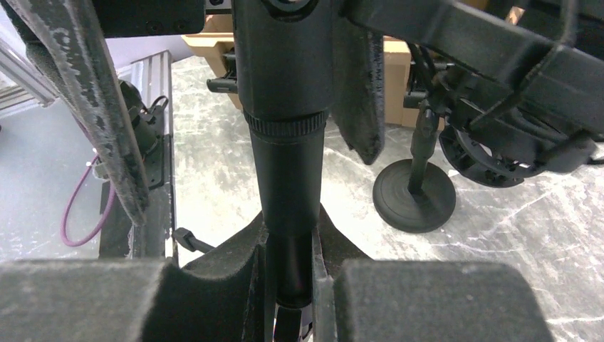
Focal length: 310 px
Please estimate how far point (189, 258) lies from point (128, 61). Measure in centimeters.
55.8cm
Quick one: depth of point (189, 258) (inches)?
17.6in
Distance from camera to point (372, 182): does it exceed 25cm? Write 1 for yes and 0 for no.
1
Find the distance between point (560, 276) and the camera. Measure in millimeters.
349mm
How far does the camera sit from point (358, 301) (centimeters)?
3.1cm
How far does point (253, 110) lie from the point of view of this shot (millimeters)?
68mm
